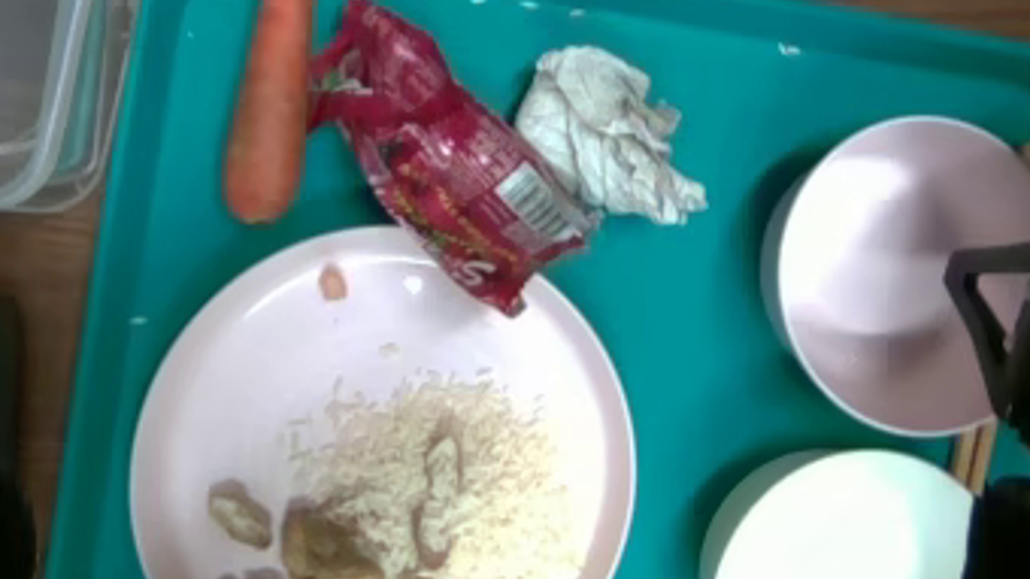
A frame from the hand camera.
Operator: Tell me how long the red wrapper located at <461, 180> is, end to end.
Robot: 11.5 cm
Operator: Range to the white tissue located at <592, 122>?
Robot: 36.4 cm
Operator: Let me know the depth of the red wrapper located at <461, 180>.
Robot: 37.5 cm
